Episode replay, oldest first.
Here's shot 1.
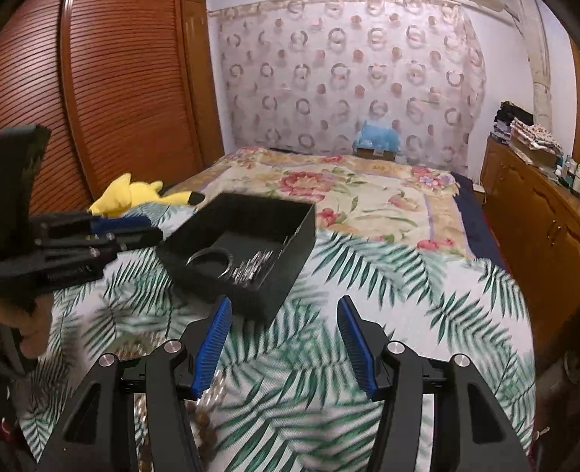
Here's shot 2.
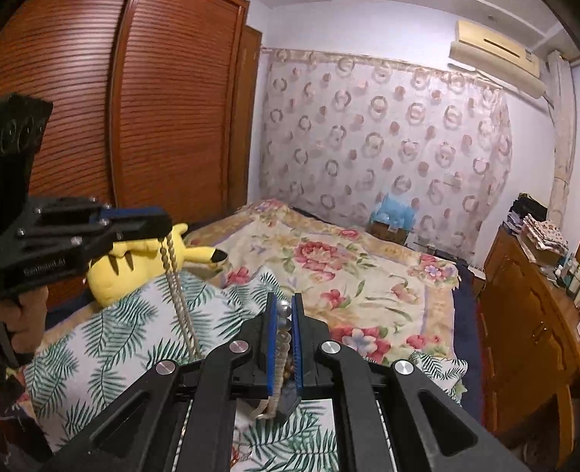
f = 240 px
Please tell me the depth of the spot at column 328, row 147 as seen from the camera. 78.1 inches
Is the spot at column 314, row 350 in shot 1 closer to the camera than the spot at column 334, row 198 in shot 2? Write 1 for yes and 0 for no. 1
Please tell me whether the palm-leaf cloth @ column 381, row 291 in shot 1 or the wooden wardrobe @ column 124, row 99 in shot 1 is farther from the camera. the wooden wardrobe
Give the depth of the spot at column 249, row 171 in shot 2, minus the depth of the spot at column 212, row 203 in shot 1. 86.4 inches
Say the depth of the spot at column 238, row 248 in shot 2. 43.8 inches
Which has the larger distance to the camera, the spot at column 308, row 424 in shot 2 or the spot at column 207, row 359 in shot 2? the spot at column 308, row 424 in shot 2
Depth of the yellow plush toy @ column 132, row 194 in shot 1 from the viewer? 25.1 inches
